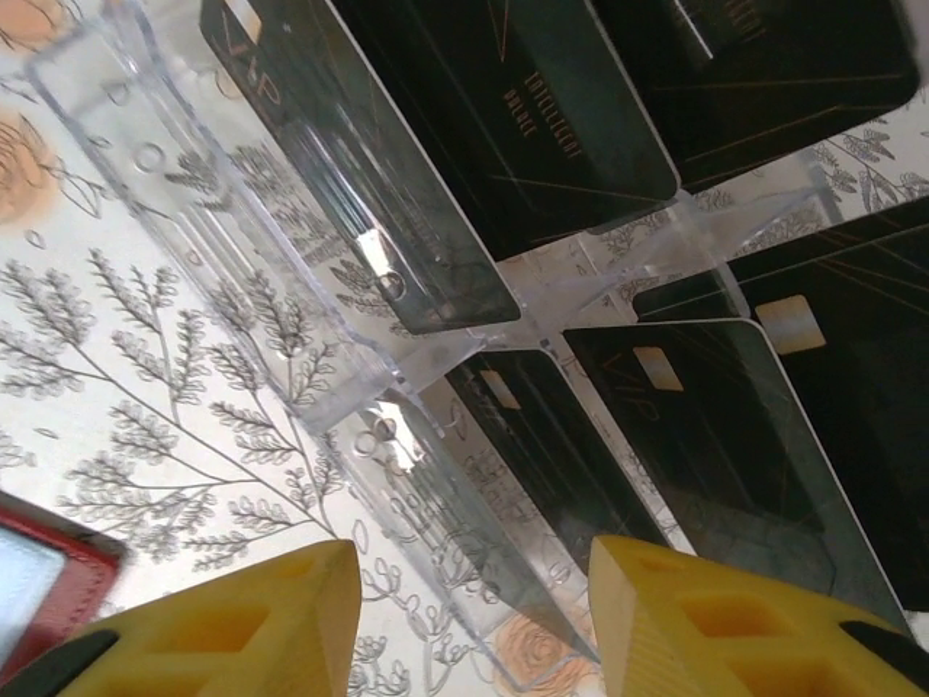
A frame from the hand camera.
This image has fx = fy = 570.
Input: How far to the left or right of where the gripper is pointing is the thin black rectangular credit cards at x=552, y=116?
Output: 1.3 cm right.
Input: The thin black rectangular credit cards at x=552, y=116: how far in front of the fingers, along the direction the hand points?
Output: About 3.0 cm.
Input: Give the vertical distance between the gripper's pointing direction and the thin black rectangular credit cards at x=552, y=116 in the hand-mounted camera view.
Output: 6.7 cm up.
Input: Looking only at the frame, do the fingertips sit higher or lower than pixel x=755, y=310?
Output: Lower.
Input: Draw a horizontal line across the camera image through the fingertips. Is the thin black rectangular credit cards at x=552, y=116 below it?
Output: No.
